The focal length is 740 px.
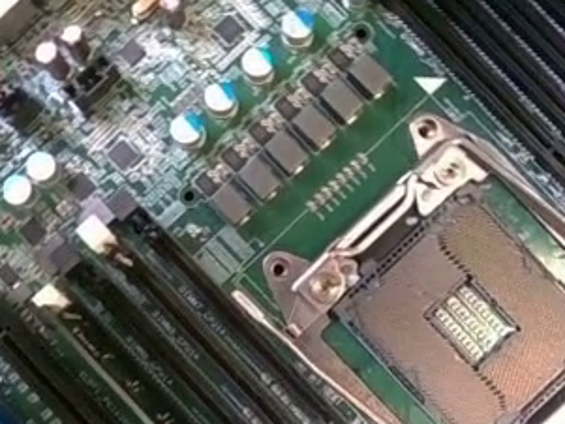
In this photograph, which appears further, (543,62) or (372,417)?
(543,62)

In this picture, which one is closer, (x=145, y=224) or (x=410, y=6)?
(x=145, y=224)

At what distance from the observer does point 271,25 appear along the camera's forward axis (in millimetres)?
216

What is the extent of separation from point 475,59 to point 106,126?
10.4 centimetres

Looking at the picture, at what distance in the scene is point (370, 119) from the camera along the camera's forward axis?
8.35 inches

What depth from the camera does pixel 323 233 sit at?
207 mm

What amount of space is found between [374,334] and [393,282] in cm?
1.5

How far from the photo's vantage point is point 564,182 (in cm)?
20.9

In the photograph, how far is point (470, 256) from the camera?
20.6 cm

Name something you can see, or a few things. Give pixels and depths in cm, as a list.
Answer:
- bare processor socket [466, 314]: 20.4 cm

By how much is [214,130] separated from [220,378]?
0.069 meters

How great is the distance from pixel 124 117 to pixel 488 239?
106 millimetres

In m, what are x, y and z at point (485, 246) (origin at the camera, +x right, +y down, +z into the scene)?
(0.055, 0.010, 0.206)

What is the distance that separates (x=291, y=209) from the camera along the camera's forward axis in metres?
0.208

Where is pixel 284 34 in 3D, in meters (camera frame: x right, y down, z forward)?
(0.000, -0.047, 0.209)

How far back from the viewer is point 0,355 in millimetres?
191

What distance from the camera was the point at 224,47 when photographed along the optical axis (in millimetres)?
214
